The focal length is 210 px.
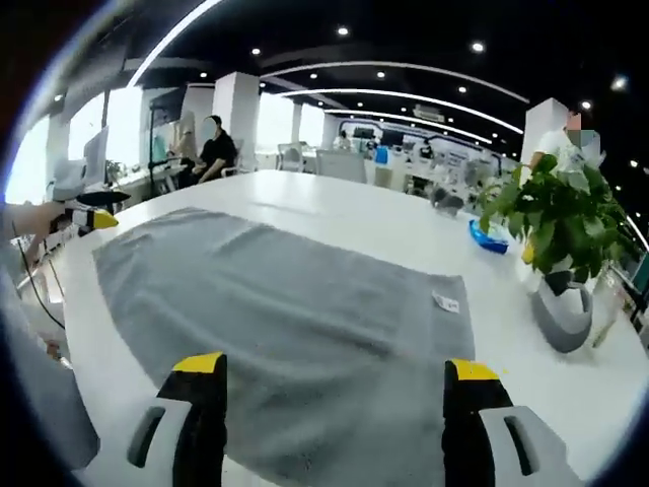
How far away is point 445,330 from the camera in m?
0.225

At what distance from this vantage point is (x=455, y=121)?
4.166 metres

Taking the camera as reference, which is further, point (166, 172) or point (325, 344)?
point (166, 172)

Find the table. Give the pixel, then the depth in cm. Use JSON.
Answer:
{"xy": [406, 228], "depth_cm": 50.3}

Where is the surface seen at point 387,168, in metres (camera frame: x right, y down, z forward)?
(0.786, -1.264, 2.781)

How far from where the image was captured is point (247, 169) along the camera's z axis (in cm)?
293.4

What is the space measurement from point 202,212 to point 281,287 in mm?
371

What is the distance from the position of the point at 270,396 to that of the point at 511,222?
0.469m

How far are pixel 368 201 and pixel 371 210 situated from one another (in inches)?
4.22

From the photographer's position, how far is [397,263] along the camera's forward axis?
35.2 centimetres

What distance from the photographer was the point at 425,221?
0.584 meters

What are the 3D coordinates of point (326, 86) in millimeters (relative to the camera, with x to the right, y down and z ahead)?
(-157, -4404, 4222)

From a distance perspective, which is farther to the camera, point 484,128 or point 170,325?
point 484,128

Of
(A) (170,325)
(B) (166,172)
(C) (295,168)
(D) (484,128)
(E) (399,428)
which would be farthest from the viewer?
(D) (484,128)

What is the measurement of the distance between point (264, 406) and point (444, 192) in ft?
2.859

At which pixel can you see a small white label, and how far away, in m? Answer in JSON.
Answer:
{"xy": [444, 302], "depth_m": 0.270}

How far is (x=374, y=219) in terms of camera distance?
0.535 m

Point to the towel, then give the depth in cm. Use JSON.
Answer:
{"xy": [274, 304], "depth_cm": 23.8}

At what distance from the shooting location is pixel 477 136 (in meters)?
4.234

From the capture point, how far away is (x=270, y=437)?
111 millimetres
